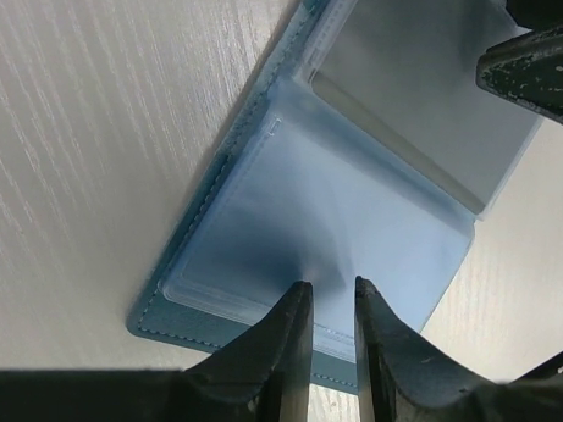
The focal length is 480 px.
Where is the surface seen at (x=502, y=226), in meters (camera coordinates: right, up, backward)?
(0.092, -0.006, -0.191)

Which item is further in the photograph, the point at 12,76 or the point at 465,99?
the point at 465,99

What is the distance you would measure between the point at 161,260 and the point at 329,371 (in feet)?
0.251

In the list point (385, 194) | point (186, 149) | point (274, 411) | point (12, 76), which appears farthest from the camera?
point (385, 194)

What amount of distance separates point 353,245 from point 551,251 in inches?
4.78

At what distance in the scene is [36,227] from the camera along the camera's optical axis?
0.120 metres

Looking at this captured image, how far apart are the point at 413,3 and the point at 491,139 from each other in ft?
0.188

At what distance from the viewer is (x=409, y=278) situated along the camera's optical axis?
0.166 metres

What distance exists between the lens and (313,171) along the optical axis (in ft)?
0.450

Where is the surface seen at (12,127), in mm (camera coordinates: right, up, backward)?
(-59, 18, -111)

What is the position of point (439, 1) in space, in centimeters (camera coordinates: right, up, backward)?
(4.6, 6.1, -13.7)

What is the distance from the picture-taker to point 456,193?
163mm

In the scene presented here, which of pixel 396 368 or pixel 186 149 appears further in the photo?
pixel 186 149

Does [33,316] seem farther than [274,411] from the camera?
Yes

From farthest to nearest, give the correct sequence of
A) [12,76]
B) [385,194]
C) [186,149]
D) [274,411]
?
[385,194] → [186,149] → [12,76] → [274,411]

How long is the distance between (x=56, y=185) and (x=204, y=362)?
0.201 ft

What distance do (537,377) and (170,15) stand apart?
0.256 metres

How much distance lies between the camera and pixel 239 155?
0.435 ft

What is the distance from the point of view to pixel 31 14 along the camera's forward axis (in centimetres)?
10.5

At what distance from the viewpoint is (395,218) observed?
0.153 meters

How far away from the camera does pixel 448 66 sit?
0.474ft

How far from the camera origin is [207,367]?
81mm
